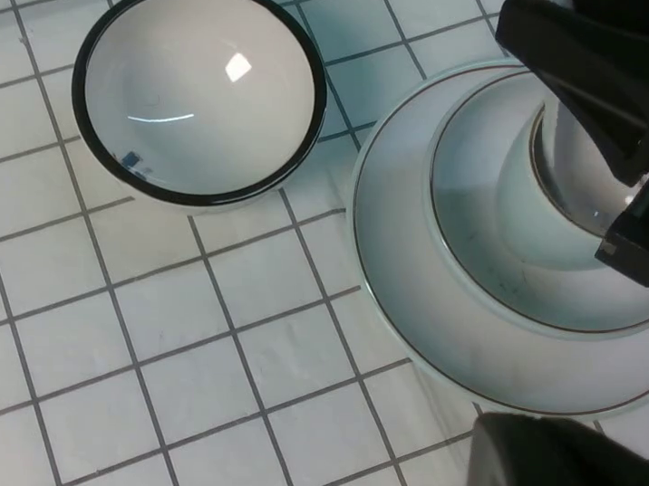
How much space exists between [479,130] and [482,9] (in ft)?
0.327

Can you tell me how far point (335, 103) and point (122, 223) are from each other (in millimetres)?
126

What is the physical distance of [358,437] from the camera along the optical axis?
37.1 cm

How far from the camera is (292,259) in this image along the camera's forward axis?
39.2 cm

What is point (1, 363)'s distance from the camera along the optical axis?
352 millimetres

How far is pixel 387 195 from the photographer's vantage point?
397 mm

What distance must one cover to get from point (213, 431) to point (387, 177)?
145mm

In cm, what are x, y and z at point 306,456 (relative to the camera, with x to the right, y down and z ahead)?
(-0.8, 9.5, 36.4)

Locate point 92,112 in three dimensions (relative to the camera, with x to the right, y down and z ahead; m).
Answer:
(-0.100, -0.057, 0.348)

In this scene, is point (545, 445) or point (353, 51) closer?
point (545, 445)

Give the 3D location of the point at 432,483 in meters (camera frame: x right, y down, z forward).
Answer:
(0.047, 0.107, 0.370)

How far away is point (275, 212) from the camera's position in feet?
1.307

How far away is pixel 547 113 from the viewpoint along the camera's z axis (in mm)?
346

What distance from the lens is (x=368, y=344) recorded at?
0.385 metres

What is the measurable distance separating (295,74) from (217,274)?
0.326ft

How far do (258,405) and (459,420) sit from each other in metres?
0.092

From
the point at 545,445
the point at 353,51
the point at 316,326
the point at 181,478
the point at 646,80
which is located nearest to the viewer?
the point at 545,445

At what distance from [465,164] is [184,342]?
155 millimetres

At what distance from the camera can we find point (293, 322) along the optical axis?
1.255ft

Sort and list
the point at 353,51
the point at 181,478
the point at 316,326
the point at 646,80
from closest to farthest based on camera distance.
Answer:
1. the point at 646,80
2. the point at 181,478
3. the point at 316,326
4. the point at 353,51

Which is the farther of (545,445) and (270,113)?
(270,113)

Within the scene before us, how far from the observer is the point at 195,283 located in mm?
380

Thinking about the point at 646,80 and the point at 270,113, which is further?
the point at 270,113
